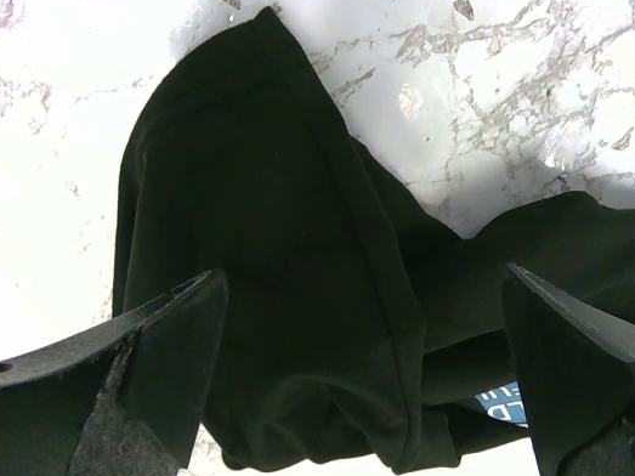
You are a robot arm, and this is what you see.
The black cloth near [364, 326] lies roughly 1.5 cm from the fingertips.
